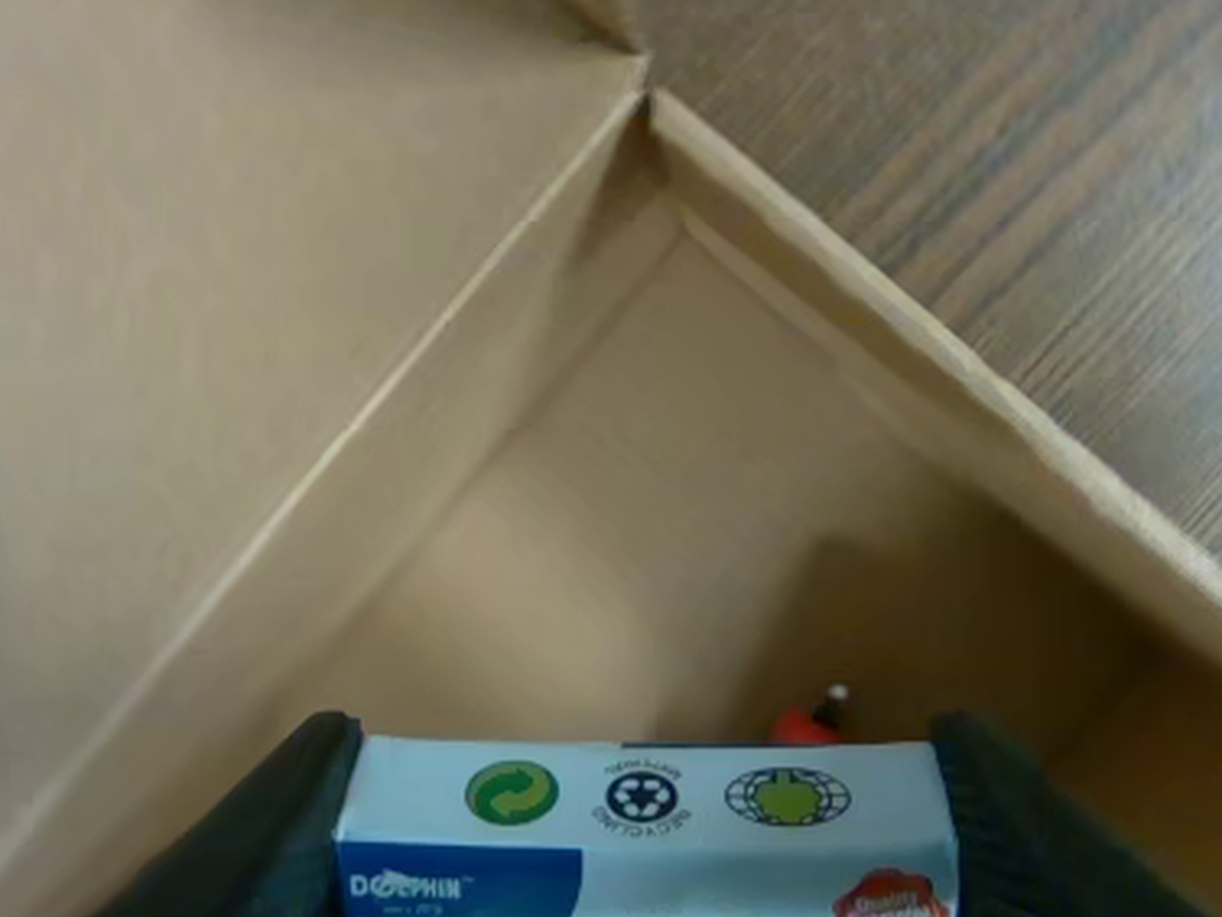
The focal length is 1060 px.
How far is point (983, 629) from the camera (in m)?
0.22
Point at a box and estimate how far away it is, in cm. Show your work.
Pixel: (544, 860)
Edge pixels: (339, 855), (953, 862)
Span in pixels = sqrt((953 - 339)**2 + (862 - 855)**2) = 614 px
Actual span ~ 4.7 cm
Distance = focal length * actual span / span in pixels = 1060 * 4.7 / 614 = 8.1 cm
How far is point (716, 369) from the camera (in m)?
0.22
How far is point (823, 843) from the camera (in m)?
0.08
